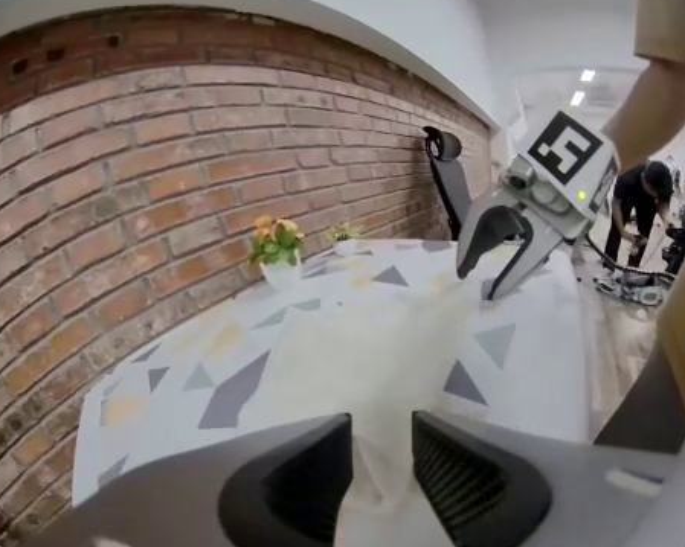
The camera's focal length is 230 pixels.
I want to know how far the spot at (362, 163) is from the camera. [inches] 30.2
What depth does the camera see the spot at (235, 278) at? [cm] 51.2
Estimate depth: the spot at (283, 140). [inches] 21.9
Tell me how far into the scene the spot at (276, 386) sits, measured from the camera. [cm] 22.0
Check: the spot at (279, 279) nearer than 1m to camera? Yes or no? yes
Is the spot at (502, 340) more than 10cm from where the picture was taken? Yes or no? yes
